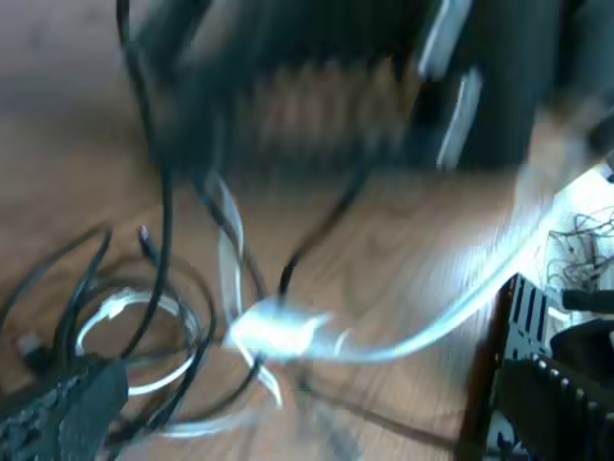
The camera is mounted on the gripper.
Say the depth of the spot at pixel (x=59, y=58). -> ~47.7cm
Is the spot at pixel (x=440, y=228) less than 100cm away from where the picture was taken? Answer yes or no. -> Yes
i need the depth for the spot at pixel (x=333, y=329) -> ~43.2cm
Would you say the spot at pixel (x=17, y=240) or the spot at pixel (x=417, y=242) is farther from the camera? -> The spot at pixel (x=417, y=242)
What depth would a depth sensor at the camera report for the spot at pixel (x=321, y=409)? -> ~38.1cm
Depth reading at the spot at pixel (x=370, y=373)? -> ~42.3cm
